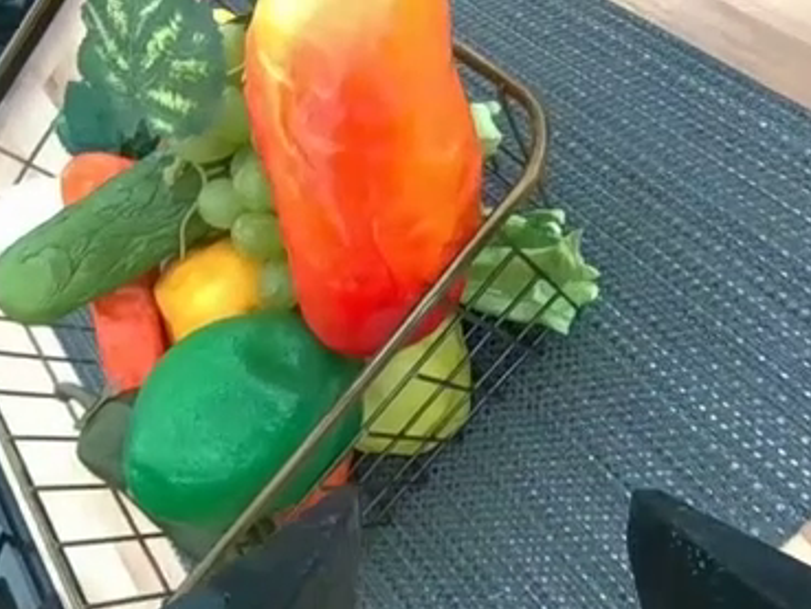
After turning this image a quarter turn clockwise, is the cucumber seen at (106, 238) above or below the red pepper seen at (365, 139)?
Above
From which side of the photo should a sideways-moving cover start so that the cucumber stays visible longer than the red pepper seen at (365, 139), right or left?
Right
